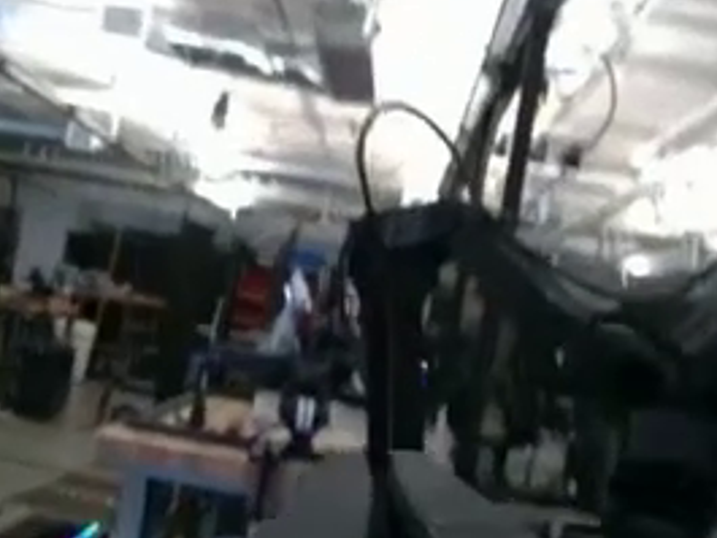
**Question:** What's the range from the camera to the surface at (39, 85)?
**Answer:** Approximately 5360 millimetres.

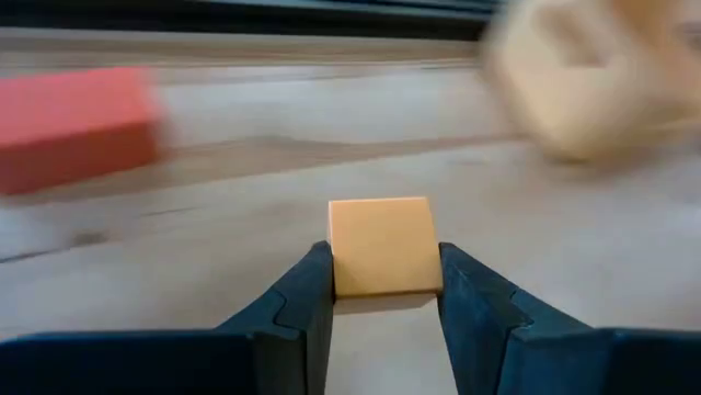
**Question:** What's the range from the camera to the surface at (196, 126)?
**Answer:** Approximately 175 millimetres.

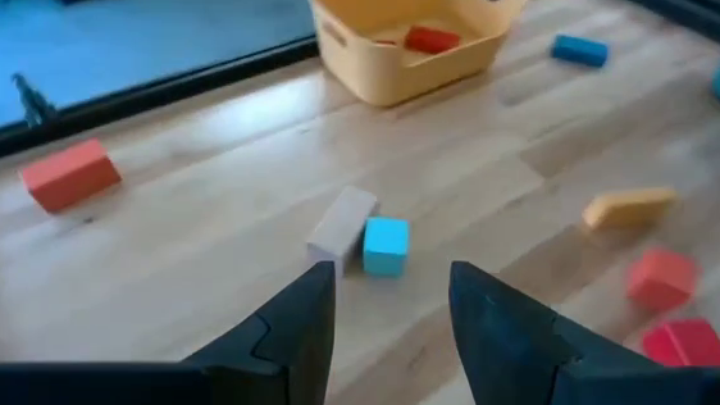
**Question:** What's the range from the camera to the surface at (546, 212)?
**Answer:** Approximately 353 millimetres.

